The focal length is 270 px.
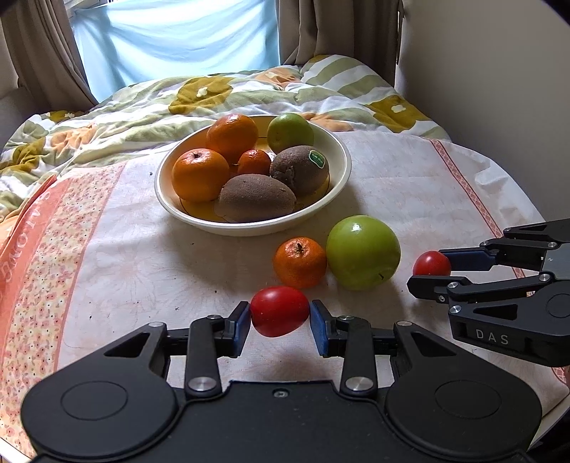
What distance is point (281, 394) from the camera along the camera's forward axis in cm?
6.0

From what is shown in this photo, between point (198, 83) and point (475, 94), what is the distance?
103.1 centimetres

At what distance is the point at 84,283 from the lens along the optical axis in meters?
0.21

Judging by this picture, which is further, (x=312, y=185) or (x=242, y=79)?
(x=242, y=79)

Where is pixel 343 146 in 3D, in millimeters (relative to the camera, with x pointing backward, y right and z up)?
(-260, 66, 106)

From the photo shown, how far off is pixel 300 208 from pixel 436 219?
0.474 feet

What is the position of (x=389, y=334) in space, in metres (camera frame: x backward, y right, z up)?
(-0.095, 0.042, -0.034)

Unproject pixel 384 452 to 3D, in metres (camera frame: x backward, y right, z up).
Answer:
(-0.039, 0.021, -0.041)

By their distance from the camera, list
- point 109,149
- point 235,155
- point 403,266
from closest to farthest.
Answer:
1. point 403,266
2. point 235,155
3. point 109,149

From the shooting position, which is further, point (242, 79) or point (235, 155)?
point (242, 79)

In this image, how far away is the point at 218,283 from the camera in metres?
0.21

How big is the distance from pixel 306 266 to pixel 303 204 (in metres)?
0.08

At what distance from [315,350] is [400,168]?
24.1 centimetres

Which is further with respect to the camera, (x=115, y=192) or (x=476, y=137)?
(x=476, y=137)

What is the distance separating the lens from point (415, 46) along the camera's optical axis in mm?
850

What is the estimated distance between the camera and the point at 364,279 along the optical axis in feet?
0.57

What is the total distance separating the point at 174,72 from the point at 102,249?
141.7cm

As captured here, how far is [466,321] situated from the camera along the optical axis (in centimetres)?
10.5

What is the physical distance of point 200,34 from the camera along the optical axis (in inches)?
40.70

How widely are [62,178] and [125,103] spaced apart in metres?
0.87

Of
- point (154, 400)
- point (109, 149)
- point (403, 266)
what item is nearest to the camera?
point (154, 400)

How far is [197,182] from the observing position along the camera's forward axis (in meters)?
0.23

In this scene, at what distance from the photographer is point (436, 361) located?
0.07 meters
